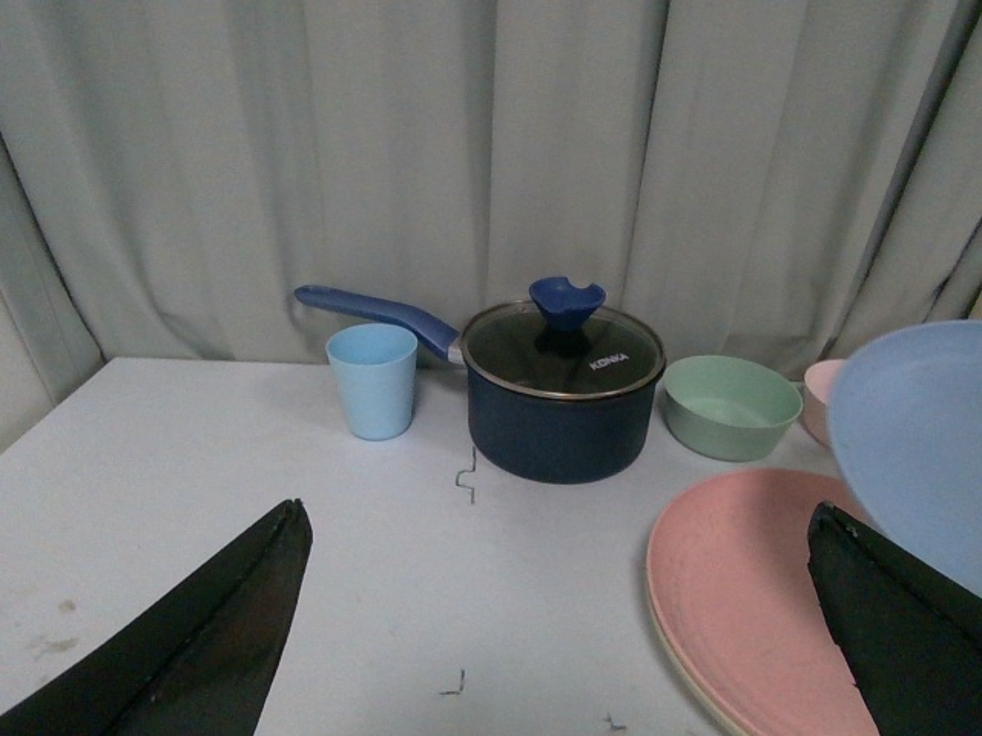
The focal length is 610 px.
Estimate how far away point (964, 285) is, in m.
0.560
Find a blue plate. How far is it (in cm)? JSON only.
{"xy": [906, 407], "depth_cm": 36.8}
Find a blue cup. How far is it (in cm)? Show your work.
Location: (373, 417)
Endpoints: (371, 324), (371, 439)
Size in the image = 439 - 324 = 115 px
True size ≈ 10.2 cm
Depth = focal length × true size / size in the image = 610 × 10.2 / 115 = 54.1 cm
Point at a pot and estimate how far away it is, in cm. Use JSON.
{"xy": [568, 345], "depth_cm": 50.4}
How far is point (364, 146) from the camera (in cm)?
49.8
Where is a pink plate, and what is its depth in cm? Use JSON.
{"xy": [734, 601], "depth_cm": 39.0}
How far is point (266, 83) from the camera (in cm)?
48.0
